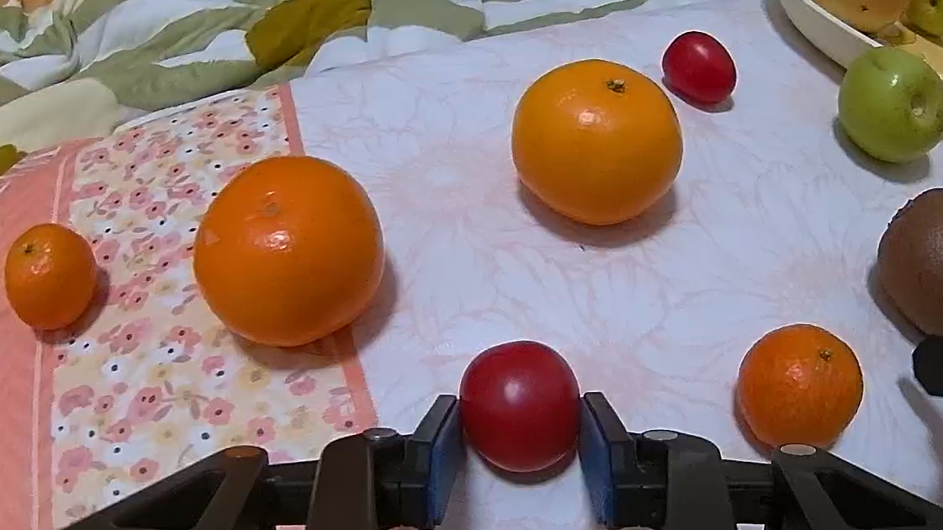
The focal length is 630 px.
Input: Does the red cherry tomato located at (x=516, y=394) measure less than 6.4 centimeters from side to side? Return a boolean.
Output: True
